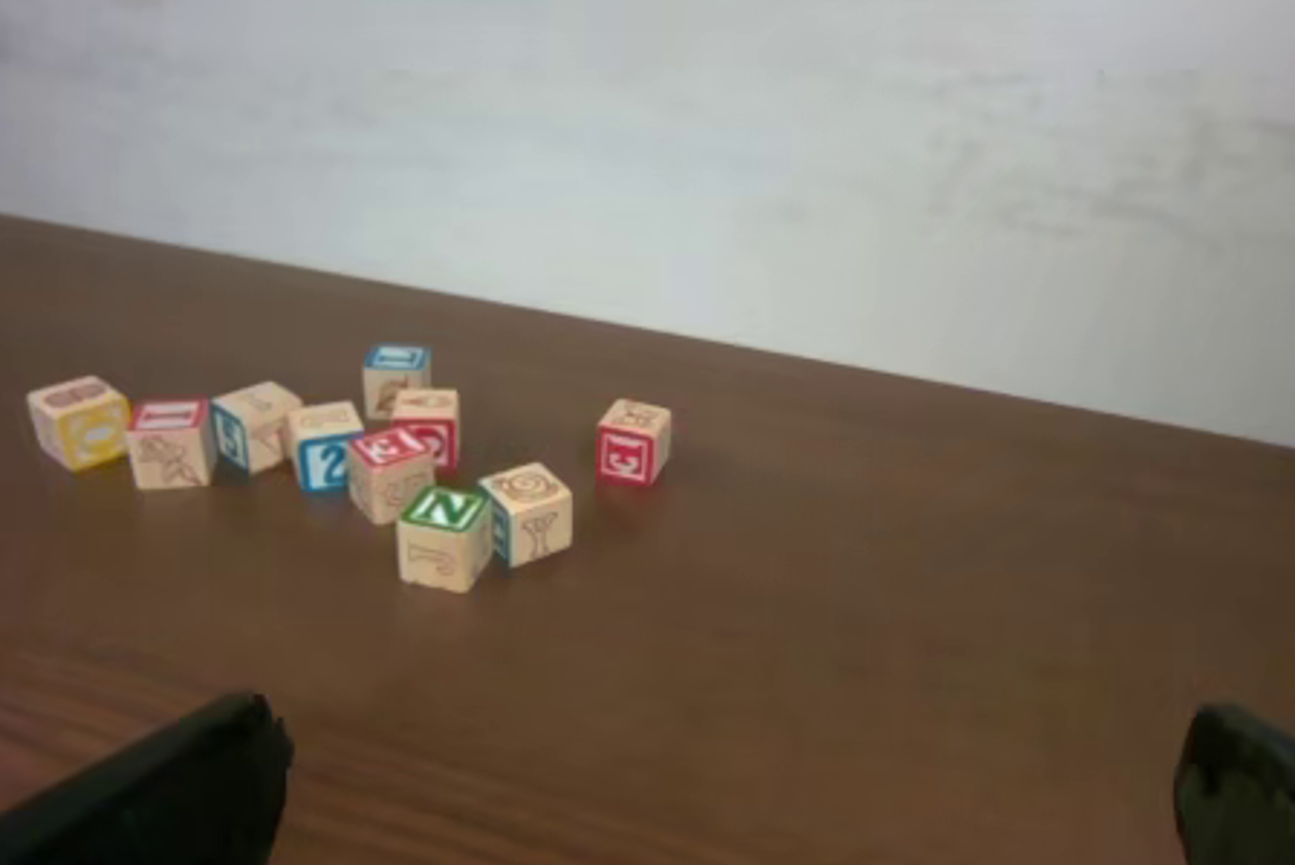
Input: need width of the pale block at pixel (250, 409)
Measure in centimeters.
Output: 3.7 centimeters
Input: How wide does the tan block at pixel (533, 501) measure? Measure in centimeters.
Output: 3.4 centimeters
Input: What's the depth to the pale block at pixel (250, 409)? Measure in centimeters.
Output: 44.2 centimeters
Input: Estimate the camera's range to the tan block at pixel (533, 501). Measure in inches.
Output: 15.8 inches
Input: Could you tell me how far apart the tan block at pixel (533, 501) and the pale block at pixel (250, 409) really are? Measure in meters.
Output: 0.154 meters
